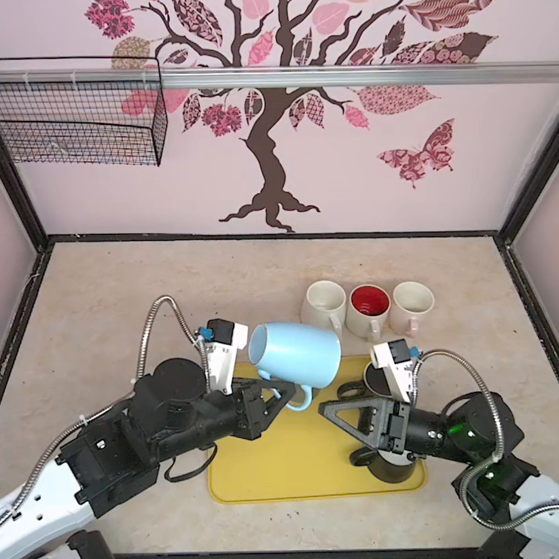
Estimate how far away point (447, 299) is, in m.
1.115
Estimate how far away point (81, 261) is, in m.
1.197
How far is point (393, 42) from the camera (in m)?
0.921
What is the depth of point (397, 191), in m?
1.192
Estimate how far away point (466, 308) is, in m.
1.107
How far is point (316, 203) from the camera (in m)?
1.228
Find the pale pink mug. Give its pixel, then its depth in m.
(413, 301), 1.015 m
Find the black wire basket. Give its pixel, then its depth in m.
(21, 106), 0.961 m
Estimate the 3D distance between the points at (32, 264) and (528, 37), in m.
1.193
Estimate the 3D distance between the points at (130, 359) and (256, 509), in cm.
38.9
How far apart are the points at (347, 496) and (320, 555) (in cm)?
10.3
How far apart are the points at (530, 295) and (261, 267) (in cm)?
65.0
